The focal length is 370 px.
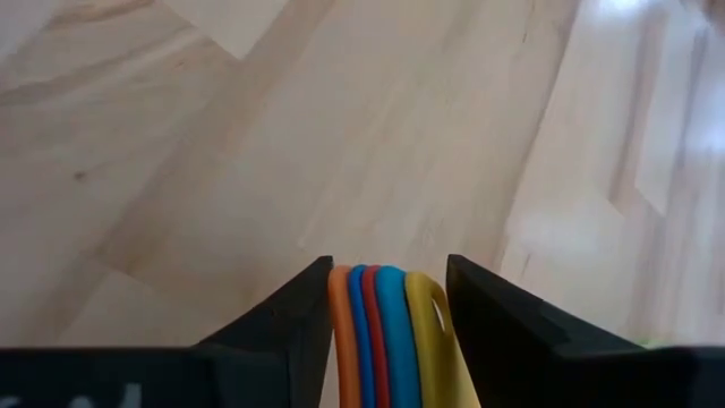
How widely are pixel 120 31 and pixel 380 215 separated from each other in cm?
10.3

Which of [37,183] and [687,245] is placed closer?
[37,183]

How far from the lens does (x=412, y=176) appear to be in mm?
153

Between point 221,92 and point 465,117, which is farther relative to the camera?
point 465,117

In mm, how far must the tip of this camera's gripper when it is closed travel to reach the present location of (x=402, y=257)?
37

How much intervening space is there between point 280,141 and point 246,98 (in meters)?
0.018

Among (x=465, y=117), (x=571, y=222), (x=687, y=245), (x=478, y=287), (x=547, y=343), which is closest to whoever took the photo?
(x=547, y=343)

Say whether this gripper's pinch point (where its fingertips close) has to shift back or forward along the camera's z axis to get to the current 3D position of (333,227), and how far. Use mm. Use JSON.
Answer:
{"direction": "forward", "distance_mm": 24}

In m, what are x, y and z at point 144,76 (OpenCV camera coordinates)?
(-0.064, -0.039, 0.110)

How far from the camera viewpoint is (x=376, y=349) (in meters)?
0.082

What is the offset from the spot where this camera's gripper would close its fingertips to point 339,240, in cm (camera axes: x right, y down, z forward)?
(-1.7, -0.5, 2.5)

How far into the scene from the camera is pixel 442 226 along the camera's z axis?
0.516 ft

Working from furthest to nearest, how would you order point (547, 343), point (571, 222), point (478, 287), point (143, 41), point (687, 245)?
point (687, 245), point (571, 222), point (143, 41), point (478, 287), point (547, 343)

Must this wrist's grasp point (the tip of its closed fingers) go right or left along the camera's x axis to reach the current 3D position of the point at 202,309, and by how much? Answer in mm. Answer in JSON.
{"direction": "left", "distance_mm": 57}

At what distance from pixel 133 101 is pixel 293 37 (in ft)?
0.196

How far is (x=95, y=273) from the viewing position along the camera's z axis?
0.098m

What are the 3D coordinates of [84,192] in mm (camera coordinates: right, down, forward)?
(-75, -3, 99)

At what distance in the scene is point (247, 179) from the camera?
0.121 m

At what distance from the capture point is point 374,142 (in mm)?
146

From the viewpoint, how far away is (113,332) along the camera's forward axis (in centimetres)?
9.8

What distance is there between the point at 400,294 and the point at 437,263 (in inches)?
2.71

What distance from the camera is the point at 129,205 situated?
104mm

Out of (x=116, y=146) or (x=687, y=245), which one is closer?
(x=116, y=146)

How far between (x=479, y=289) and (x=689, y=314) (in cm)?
26.7

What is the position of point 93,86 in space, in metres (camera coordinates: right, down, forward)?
(-0.075, -0.034, 0.103)

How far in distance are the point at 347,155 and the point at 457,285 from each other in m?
0.066

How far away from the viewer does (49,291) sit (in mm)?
93
